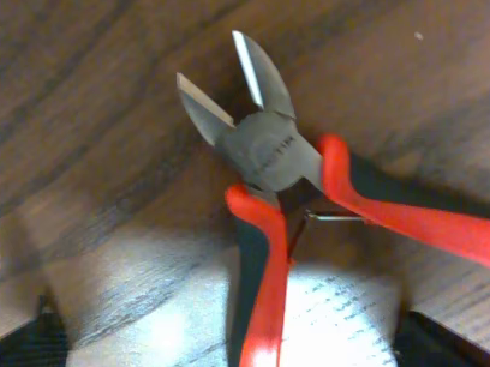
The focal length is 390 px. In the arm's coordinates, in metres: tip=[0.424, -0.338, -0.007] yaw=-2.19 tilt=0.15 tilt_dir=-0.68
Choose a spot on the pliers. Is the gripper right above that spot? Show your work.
Pliers: pixel (467, 228)
Spot straight below the gripper: (227, 345)
Offset right in the picture: about 0.046 m
Offset up in the picture: about 0.034 m
Picture right, in the arm's axes = (cos(yaw), sin(yaw)) = (cos(-2.19), sin(-2.19)) = (-0.580, -0.814)
Picture up, in the arm's axes = (-sin(yaw), cos(yaw)) = (0.814, -0.580)
Move = offset right * picture right + offset up * picture up = 0.046 * (-0.580, -0.814) + 0.034 * (0.814, -0.580) = (0.001, -0.057) m
Goal = tip + move = (0.424, -0.338) + (0.001, -0.057) = (0.425, -0.395) m
Distance to move = sqrt(0.001^2 + (-0.057)^2) = 0.057 m
Lined up (within 0.02 m)? 0.057 >= 0.02, so no
